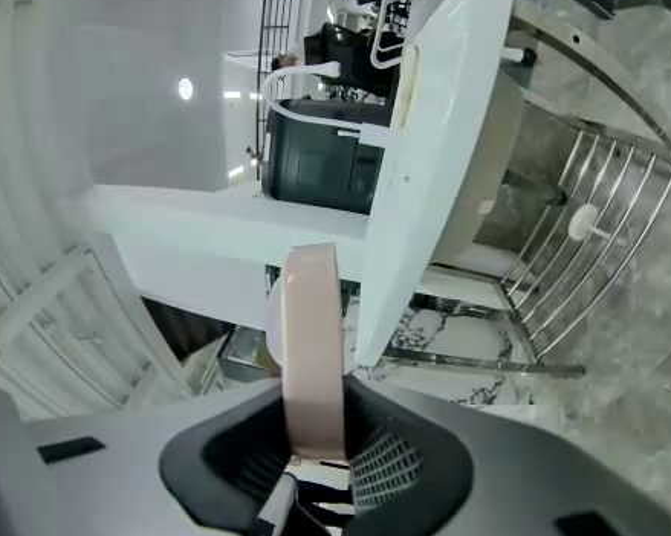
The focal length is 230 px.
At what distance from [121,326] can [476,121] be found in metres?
2.883

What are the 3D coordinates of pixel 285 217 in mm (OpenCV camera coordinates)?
(-213, -214, 949)

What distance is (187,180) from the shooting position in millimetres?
4629

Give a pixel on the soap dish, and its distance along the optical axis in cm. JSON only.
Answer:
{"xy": [307, 336], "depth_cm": 9.5}

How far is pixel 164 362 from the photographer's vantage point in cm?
229.3

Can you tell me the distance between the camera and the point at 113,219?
3.205ft

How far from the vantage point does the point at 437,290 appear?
0.913 metres

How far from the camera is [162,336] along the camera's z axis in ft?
7.364

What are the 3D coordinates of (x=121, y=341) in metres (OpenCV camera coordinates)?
(-2.294, 0.790, 1.856)

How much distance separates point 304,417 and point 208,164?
6.273 metres

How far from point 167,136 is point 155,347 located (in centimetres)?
472.9

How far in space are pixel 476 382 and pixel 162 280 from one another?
2350mm

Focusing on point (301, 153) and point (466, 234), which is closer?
point (466, 234)

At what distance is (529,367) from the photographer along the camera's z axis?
557 millimetres

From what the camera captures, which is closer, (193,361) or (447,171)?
(447,171)

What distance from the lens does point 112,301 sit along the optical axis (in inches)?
60.80

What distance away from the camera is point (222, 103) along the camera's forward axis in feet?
15.625

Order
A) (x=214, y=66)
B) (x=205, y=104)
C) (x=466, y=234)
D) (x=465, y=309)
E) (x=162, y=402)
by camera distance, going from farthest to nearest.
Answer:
(x=205, y=104) > (x=214, y=66) > (x=162, y=402) > (x=465, y=309) > (x=466, y=234)
